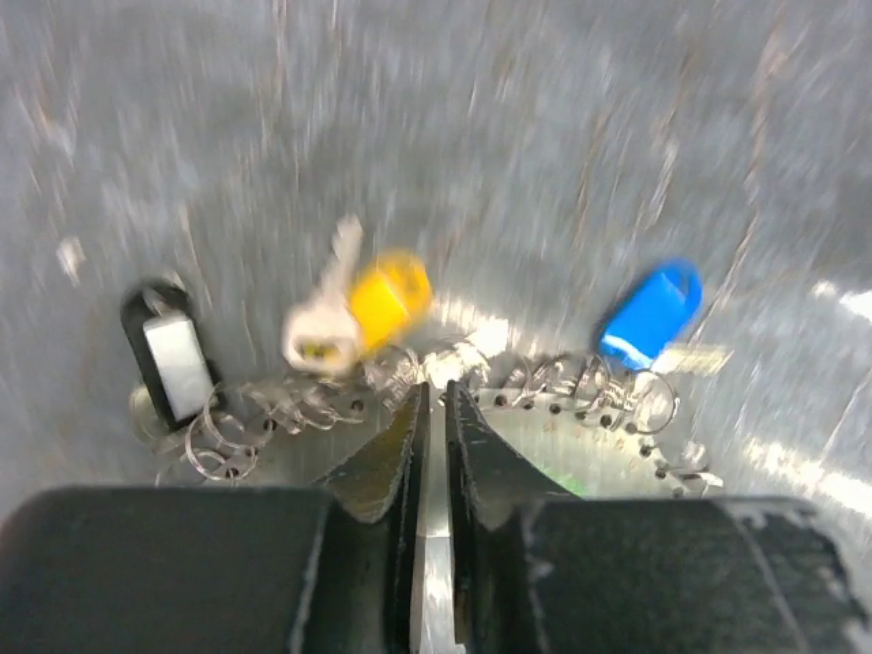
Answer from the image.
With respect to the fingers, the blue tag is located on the right.
